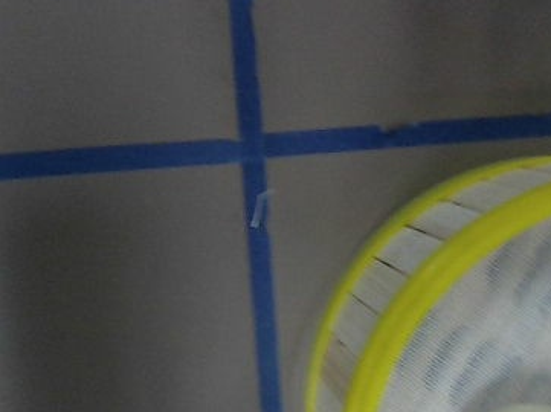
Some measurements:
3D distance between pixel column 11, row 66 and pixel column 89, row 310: 10.0 cm.
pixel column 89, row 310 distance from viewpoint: 28.6 cm.
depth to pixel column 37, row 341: 28.4 cm.
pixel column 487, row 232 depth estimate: 24.7 cm.
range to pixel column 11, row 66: 27.0 cm.
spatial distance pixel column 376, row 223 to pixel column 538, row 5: 11.1 cm.
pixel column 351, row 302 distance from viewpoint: 29.1 cm.
